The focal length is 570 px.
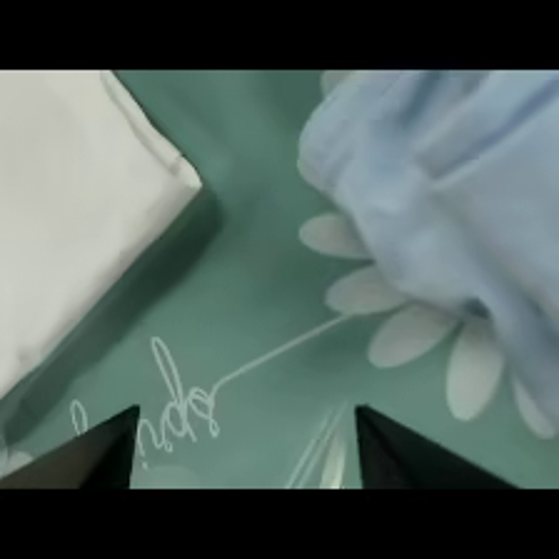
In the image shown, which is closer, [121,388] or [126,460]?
[126,460]

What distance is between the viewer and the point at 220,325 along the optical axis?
22.0 centimetres

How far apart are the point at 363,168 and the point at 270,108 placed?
3.7 cm

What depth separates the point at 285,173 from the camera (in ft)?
0.59

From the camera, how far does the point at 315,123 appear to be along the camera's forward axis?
0.17 meters

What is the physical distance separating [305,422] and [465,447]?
0.06 metres

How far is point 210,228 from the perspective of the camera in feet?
0.67

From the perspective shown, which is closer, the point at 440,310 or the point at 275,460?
the point at 440,310

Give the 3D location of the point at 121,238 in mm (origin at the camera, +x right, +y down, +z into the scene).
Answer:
(-48, -28, 224)

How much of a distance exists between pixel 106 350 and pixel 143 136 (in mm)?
100

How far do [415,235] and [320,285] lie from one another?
40 millimetres

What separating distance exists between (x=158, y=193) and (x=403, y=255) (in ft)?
0.30

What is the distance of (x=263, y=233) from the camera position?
19.4cm

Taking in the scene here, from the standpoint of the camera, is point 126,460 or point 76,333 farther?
point 76,333

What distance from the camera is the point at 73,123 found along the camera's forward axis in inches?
8.30

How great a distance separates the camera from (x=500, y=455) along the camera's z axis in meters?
0.19

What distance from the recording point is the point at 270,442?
0.23 meters

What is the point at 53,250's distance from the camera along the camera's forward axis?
0.24 meters

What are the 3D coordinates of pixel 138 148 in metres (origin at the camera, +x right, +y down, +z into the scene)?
(-0.037, -0.057, 0.202)

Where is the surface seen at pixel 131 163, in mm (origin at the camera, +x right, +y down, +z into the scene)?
(-40, -53, 207)

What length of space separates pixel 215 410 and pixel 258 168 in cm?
10.5
